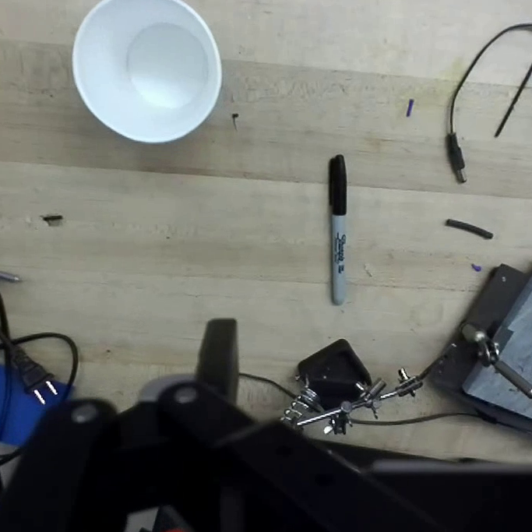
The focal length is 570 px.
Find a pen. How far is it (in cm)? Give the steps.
Pixel: (336, 166)
Opposite edges: (338, 155), (338, 304)
Apparent size = 304 - 155 = 149 px
Real size: about 13.5 cm
Depth = focal length * real size / apparent size = 570 * 13.5 / 149 = 51.6 cm
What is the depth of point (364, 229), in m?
0.51
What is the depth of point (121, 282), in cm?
51.0
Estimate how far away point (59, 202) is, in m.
0.48
